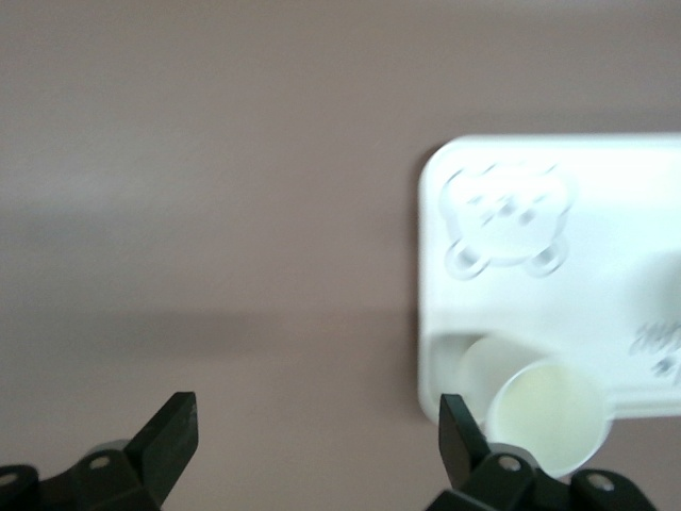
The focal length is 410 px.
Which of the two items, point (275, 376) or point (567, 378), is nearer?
point (567, 378)

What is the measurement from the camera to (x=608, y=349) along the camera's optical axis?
33.3cm

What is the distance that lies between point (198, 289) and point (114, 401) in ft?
0.36

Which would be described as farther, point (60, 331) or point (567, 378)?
point (60, 331)

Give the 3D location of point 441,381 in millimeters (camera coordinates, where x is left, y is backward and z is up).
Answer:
(-77, -325, -96)

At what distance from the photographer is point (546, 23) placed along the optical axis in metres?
0.30

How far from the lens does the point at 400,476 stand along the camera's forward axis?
0.34 metres

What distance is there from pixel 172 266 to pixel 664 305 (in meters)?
0.39

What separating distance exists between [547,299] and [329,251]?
0.18 metres

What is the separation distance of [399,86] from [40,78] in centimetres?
25.1

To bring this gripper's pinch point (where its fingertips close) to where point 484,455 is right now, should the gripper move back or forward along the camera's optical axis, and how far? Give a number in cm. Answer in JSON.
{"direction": "back", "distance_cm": 5.1}

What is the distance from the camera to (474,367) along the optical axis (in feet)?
1.02

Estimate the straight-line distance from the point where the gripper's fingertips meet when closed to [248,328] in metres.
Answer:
0.16

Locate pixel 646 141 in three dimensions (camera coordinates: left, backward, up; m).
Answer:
(-0.231, -0.312, 0.091)

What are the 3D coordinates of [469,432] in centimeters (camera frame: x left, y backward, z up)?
(-3.7, -12.2, -5.1)

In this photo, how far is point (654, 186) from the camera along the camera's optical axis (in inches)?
12.50

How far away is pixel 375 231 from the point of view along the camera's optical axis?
0.31m

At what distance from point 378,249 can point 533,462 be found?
0.21 meters

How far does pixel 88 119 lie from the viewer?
28.9 cm

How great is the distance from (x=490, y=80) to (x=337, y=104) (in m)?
0.11

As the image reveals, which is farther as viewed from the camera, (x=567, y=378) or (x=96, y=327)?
(x=96, y=327)

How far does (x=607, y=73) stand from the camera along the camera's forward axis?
1.008 feet

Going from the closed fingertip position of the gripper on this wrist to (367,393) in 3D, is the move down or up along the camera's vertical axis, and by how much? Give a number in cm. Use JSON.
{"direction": "down", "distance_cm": 4.3}

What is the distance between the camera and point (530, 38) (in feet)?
0.99

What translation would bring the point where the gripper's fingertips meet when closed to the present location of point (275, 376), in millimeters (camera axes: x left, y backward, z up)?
(43, -156, -28)
